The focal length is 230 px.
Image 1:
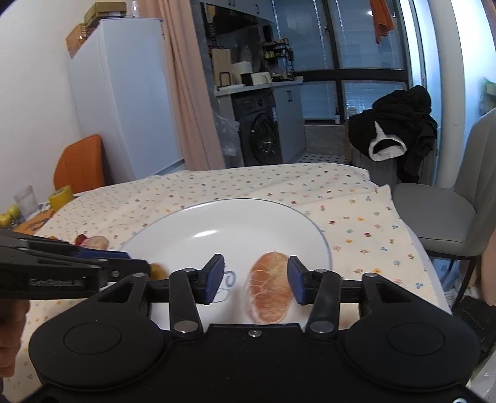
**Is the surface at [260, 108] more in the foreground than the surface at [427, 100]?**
No.

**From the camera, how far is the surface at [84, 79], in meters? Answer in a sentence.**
Looking through the camera, the surface at [84, 79] is about 0.85 metres away.

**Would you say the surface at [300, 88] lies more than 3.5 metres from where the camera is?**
No.

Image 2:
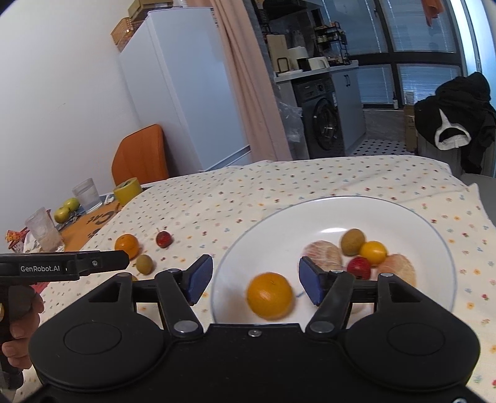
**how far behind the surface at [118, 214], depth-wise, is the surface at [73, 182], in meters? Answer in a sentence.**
The additional distance from the camera to the surface at [73, 182], beyond the surface at [118, 214], is 0.55 metres.

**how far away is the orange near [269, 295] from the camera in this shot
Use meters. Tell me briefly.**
The orange near [269, 295] sits 0.17 metres from the camera.

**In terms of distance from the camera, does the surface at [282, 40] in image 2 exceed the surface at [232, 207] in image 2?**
Yes.

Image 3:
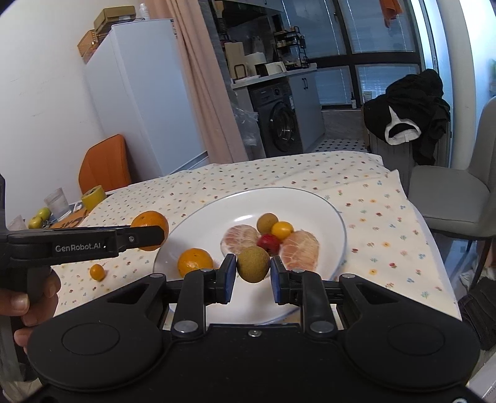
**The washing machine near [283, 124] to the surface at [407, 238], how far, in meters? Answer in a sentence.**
Measured point to point, the washing machine near [283, 124] and the surface at [407, 238] are 1.81 metres apart.

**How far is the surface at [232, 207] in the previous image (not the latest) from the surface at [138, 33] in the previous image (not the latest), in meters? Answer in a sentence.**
As the crow flies, the surface at [232, 207] in the previous image (not the latest) to the surface at [138, 33] in the previous image (not the latest) is 1.10 metres.

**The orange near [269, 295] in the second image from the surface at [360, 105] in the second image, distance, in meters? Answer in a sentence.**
Measured point to point, the orange near [269, 295] in the second image and the surface at [360, 105] in the second image are 2.62 metres apart.

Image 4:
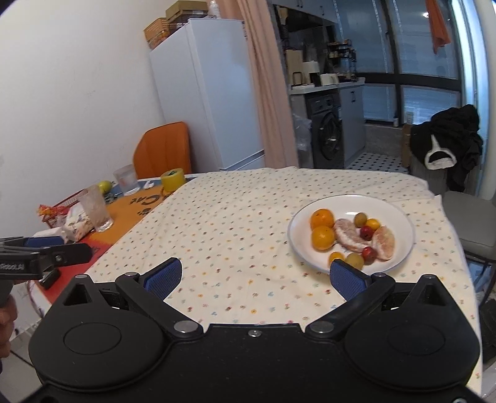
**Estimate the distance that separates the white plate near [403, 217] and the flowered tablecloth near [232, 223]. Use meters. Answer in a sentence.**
The distance of the white plate near [403, 217] from the flowered tablecloth near [232, 223] is about 0.33 metres.

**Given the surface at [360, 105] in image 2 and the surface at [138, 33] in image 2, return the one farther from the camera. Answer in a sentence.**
Measured from the camera, the farther of the surface at [360, 105] in image 2 and the surface at [138, 33] in image 2 is the surface at [360, 105] in image 2.

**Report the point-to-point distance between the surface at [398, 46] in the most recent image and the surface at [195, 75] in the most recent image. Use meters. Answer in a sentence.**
The distance separating the surface at [398, 46] in the most recent image and the surface at [195, 75] in the most recent image is roughly 2.33 metres.

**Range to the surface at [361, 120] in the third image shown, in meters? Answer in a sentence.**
Along the camera's viewing axis, the surface at [361, 120] in the third image shown is 2.26 metres out.

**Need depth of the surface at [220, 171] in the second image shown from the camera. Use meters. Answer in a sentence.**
The image puts the surface at [220, 171] in the second image shown at a depth of 0.56 metres.

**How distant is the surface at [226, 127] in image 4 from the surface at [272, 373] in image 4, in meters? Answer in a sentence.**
The straight-line distance between the surface at [272, 373] in image 4 and the surface at [226, 127] in image 4 is 1.24 metres.

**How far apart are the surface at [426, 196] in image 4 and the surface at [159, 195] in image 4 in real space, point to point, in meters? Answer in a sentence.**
The distance separating the surface at [426, 196] in image 4 and the surface at [159, 195] in image 4 is roughly 0.76 metres.

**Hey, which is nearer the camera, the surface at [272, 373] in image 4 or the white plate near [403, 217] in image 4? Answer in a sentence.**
Measured from the camera, the closer of the surface at [272, 373] in image 4 and the white plate near [403, 217] in image 4 is the surface at [272, 373] in image 4.

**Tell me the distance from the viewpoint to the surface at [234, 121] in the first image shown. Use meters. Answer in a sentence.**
The estimated depth of the surface at [234, 121] in the first image shown from the camera is 1.46 metres.

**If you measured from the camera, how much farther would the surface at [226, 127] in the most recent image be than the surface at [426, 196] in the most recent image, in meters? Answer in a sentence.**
Taking the surface at [426, 196] in the most recent image as the reference, the surface at [226, 127] in the most recent image is farther away by 0.77 metres.

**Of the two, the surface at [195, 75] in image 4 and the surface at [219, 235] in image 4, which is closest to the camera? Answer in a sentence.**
Out of the surface at [195, 75] in image 4 and the surface at [219, 235] in image 4, closest to the camera is the surface at [219, 235] in image 4.

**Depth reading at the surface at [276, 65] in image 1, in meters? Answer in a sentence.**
From the lens, the surface at [276, 65] in image 1 is about 2.40 metres away.

